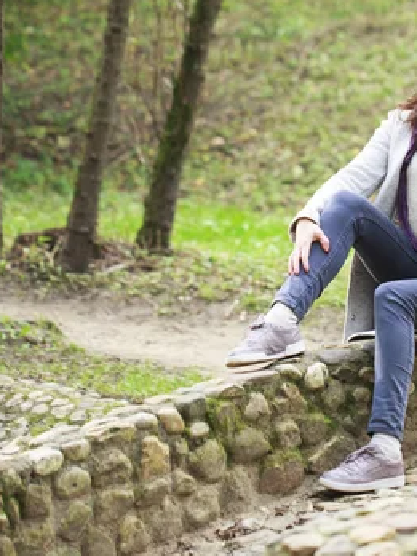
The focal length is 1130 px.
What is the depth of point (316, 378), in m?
4.430
